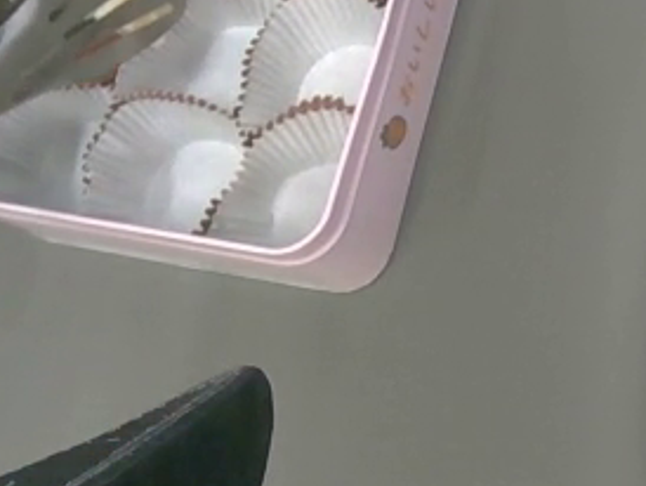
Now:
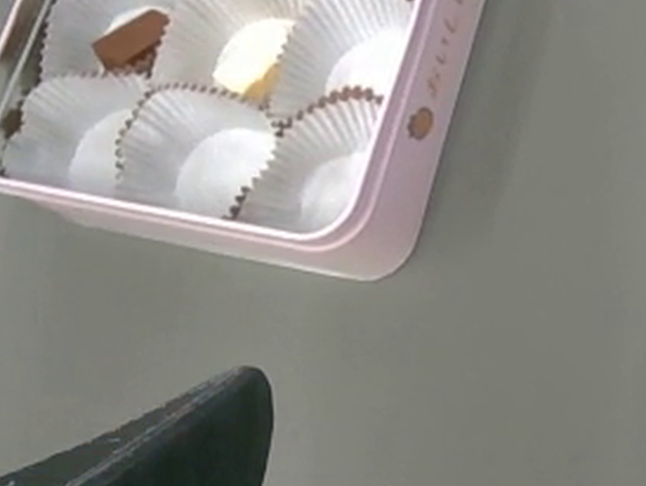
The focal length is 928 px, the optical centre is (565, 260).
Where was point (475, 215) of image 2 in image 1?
[451, 224]
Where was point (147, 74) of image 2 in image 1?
[111, 85]
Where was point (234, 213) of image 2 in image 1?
[204, 227]
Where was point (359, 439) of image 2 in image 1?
[338, 455]
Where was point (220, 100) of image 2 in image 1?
[190, 109]
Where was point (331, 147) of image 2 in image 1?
[302, 158]
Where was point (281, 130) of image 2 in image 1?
[250, 140]
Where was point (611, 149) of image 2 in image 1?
[588, 155]
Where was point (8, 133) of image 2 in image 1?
out of view
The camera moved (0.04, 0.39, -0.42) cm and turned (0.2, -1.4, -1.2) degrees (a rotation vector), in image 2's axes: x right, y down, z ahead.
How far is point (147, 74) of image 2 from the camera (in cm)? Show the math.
In image 1: (111, 85)
Lens distortion: small
Corrected for the turn = (111, 85) rotated by (-0.2, 1.4, 1.2) degrees = (143, 81)
Disparity in y = 81 - 74 = 7 px, too small to triangulate
Depth by eye ~ 38.7 cm
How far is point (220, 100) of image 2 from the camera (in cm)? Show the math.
In image 1: (190, 109)
Lens distortion: small
Corrected for the turn = (190, 109) rotated by (-0.2, 1.4, 1.2) degrees = (219, 106)
Disparity in y = 106 - 100 = 6 px, too small to triangulate
Depth by eye ~ 37.6 cm
